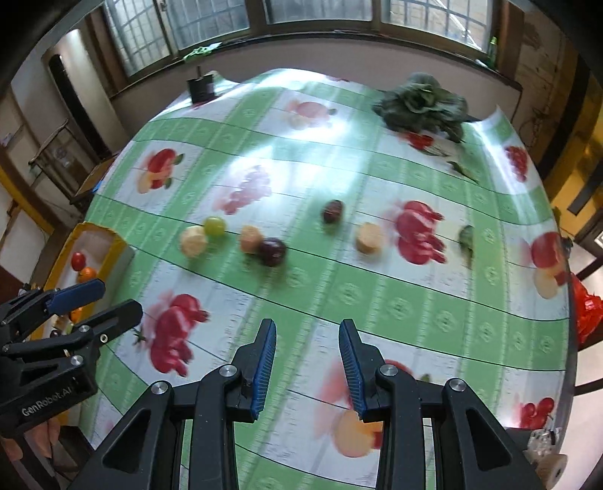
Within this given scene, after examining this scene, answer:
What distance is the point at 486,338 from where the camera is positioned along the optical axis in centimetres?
17.0

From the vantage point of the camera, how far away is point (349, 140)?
0.321m

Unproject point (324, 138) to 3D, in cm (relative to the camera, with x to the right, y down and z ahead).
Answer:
(3.3, -20.5, 32.8)

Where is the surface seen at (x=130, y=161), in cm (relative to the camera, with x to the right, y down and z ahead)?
(-33.5, -20.5, 32.3)

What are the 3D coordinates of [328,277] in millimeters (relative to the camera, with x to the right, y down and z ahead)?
(23, 9, 219)

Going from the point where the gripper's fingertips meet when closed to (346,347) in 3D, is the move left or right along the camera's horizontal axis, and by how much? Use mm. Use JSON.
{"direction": "right", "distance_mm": 18}

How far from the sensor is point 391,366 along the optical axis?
3.00 inches

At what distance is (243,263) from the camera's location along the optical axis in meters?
0.235

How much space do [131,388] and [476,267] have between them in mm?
405

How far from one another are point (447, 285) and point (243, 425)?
0.767 feet

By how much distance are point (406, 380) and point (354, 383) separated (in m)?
0.020

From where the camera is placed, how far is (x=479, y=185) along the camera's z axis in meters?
0.262

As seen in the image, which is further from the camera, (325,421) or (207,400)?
(325,421)

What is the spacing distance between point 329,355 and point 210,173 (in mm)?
302

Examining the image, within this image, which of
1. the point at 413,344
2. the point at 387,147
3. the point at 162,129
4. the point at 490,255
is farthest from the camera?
the point at 162,129

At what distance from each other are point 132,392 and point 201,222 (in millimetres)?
222

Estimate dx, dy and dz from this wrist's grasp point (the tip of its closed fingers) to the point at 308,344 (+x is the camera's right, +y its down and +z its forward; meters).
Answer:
(0.003, 0.030, 0.063)

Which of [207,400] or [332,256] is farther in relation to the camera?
[332,256]

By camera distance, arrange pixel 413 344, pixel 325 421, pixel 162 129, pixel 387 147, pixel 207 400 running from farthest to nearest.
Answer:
pixel 162 129
pixel 387 147
pixel 413 344
pixel 325 421
pixel 207 400

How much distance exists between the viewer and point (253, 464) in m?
0.144

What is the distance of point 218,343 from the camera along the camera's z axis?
0.654 feet

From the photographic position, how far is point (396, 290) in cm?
20.7

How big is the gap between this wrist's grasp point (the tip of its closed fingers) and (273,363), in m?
0.078

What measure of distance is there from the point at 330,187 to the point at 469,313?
214 mm

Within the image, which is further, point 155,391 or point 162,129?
point 162,129

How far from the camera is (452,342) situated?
176 mm

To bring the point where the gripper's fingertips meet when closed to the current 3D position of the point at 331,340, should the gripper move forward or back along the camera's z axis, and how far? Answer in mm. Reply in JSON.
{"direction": "forward", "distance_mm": 63}
